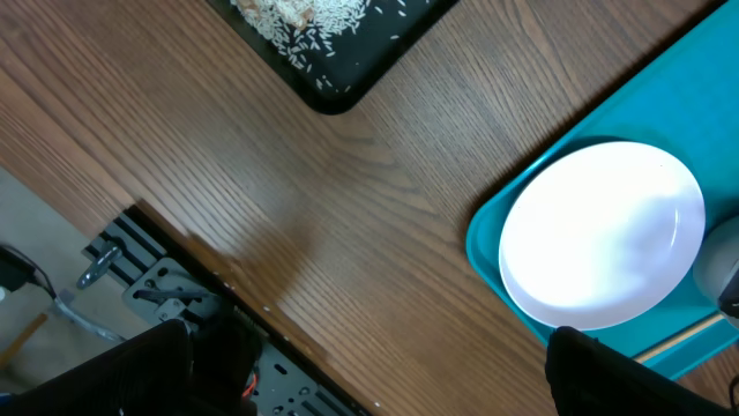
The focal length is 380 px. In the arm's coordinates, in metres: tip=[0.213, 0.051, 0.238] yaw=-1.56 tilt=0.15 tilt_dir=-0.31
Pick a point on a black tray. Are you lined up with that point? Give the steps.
Black tray: pixel (367, 52)
Where the gripper would land: (357, 159)
Error right in the image: about 0.008 m
Error up in the image: about 0.088 m
Image right, in the arm's axes = (cos(yaw), sin(yaw)) = (cos(-1.56), sin(-1.56)) = (0.011, -1.000)
Image up, in the arm's axes = (-sin(yaw), cos(yaw)) = (1.000, 0.011)
Move = error right * image right + error up * image up = 0.008 * (0.011, -1.000) + 0.088 * (1.000, 0.011) = (0.088, -0.007) m
Target = tip + move = (0.213, 0.051) + (0.088, -0.007) = (0.301, 0.044) m
Distance to move = sqrt(0.088^2 + (-0.007)^2) = 0.088 m
Lined up (within 0.02 m)? 0.088 >= 0.02, so no
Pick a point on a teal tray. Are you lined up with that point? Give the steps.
Teal tray: pixel (671, 111)
Where the gripper would land: (357, 159)
Error right in the image: about 0.272 m
Error up in the image: about 0.044 m
Image right, in the arm's axes = (cos(yaw), sin(yaw)) = (cos(-1.56), sin(-1.56)) = (0.011, -1.000)
Image up, in the arm's axes = (-sin(yaw), cos(yaw)) = (1.000, 0.011)
Move = error right * image right + error up * image up = 0.272 * (0.011, -1.000) + 0.044 * (1.000, 0.011) = (0.047, -0.272) m
Target = tip + move = (0.213, 0.051) + (0.047, -0.272) = (0.260, -0.221) m
Distance to move = sqrt(0.047^2 + (-0.272)^2) = 0.276 m
Lined up (within 0.02 m)? 0.276 >= 0.02, so no
